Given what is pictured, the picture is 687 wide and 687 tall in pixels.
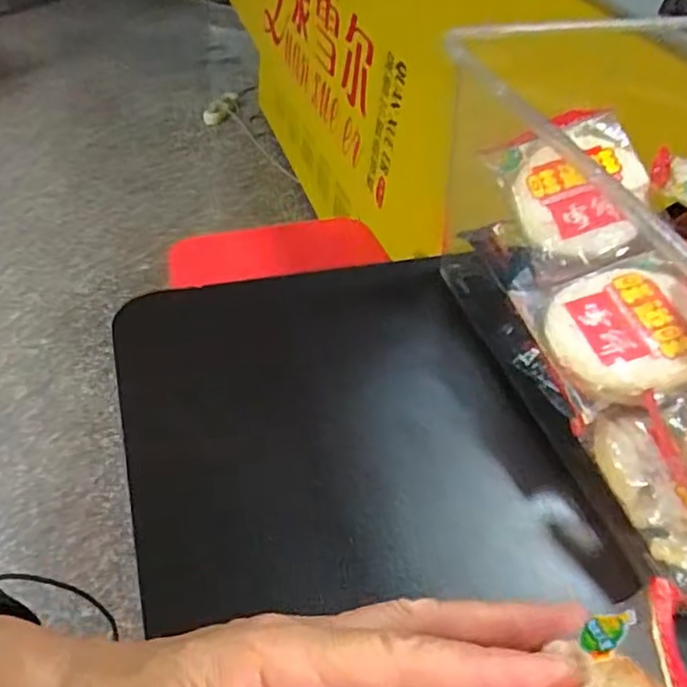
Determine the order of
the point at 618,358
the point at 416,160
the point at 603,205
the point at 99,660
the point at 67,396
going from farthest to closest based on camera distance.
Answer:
the point at 67,396 > the point at 416,160 > the point at 603,205 > the point at 618,358 > the point at 99,660

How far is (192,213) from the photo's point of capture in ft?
5.90

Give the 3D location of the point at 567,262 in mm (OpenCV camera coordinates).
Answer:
(129, -47, 386)

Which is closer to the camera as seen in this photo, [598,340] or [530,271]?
[598,340]

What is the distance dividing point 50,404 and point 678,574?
3.927 feet

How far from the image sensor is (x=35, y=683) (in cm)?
19.7

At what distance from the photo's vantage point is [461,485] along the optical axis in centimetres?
33.1

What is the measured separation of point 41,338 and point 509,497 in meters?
1.25

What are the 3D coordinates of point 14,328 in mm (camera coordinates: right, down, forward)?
(-747, -33, 1345)

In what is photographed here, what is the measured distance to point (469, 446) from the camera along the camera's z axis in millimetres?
345

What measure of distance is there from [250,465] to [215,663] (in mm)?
159

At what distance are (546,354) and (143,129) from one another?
80.31 inches

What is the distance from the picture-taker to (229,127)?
86.34 inches

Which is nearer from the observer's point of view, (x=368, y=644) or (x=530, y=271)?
(x=368, y=644)

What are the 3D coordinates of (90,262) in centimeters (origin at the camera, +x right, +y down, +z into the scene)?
(-64.4, -20.4, 153.1)

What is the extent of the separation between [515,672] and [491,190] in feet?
1.04

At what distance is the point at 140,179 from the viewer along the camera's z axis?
1829 millimetres

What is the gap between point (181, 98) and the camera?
228.6cm

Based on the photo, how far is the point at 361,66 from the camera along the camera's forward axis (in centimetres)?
117.0

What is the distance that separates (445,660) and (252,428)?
19.7cm

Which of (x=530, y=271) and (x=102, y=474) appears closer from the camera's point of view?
(x=530, y=271)

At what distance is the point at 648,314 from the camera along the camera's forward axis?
338mm

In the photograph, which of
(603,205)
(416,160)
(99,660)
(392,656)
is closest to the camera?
(392,656)
